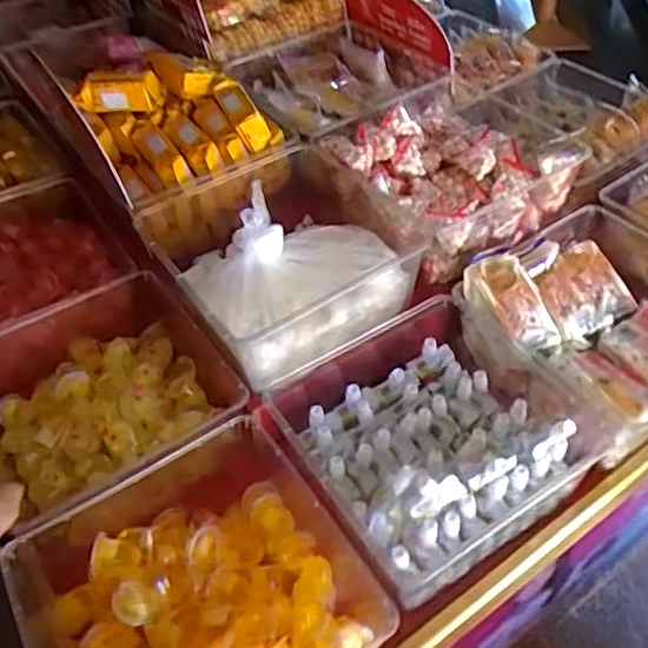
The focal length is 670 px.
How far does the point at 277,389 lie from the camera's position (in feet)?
2.81

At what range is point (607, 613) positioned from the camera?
1.39m

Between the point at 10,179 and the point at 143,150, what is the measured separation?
497mm

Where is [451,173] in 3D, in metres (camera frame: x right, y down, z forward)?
(0.200, -0.235, 1.047)

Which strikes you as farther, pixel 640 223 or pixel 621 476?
pixel 640 223

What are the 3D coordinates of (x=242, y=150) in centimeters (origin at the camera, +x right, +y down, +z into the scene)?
(-13.4, -28.4, 109.5)

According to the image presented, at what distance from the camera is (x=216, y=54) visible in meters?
1.60

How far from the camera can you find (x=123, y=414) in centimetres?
89.7

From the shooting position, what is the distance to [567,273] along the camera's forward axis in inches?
37.38

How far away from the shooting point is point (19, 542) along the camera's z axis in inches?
28.80

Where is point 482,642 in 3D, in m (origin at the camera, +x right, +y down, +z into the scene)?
(0.227, 0.457, 0.962)

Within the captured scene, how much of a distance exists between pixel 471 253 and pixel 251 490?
44.8 cm

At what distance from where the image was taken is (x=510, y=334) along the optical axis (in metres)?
0.86

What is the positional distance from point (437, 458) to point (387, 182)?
428mm

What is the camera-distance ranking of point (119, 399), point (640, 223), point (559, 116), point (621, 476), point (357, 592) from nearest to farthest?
point (357, 592), point (621, 476), point (119, 399), point (640, 223), point (559, 116)

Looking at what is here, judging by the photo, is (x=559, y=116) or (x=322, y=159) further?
(x=559, y=116)

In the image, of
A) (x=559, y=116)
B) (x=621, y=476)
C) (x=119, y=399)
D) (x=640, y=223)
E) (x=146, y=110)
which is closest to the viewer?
(x=621, y=476)

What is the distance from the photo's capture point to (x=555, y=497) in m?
0.78

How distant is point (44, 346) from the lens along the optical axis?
1.08 meters

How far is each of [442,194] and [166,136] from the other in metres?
0.48

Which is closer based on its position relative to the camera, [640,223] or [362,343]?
[362,343]

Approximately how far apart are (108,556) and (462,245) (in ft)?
1.95

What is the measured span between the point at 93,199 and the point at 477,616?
92.6 centimetres
